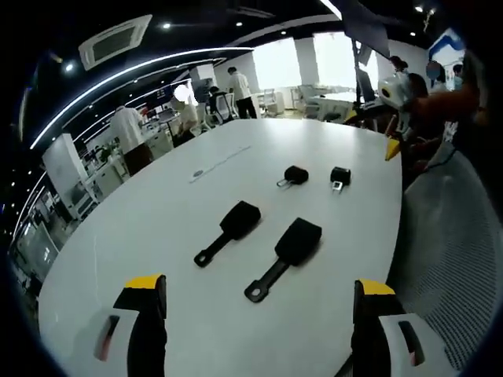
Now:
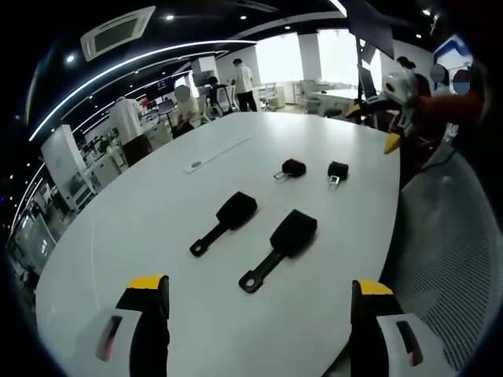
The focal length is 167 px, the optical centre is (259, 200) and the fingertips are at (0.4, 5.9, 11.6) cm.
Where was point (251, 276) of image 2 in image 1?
[257, 285]
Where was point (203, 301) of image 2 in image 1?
[208, 311]
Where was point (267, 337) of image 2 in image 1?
[273, 347]
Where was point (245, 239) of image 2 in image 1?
[249, 248]
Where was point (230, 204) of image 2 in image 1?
[233, 214]
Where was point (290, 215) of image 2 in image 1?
[294, 224]
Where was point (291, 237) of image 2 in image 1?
[295, 246]
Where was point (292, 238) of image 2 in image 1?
[297, 247]
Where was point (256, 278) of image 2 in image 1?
[262, 287]
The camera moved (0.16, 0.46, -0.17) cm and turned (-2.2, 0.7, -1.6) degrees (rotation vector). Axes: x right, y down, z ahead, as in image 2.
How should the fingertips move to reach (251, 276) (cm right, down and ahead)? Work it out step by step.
Match in image 1: (257, 285)
Lens distortion: small
With the camera's turn undone = (257, 285) rotated by (2.2, -0.7, 1.6) degrees = (253, 277)
Shift in x = 253 - 251 = 2 px, too small to triangulate
Estimated depth: about 23.4 cm
Right of the camera: about -1.1 cm
Down from the camera: about 11.5 cm
Offset = (right, down, depth) - fingertips = (-1.1, 11.5, 23.4) - (0.4, 5.9, 11.6) = (-1.5, 5.6, 11.8) cm
Between the fingers? no
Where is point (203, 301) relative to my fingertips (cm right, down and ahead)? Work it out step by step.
Match in image 1: (208, 311)
Lens distortion: too large to triangulate
Estimated depth: about 21.5 cm
Right of the camera: about -8.6 cm
Down from the camera: about 15.7 cm
Offset = (right, down, depth) - fingertips = (-8.6, 15.7, 21.5) - (0.4, 5.9, 11.6) = (-9.0, 9.8, 9.9) cm
Between the fingers? no
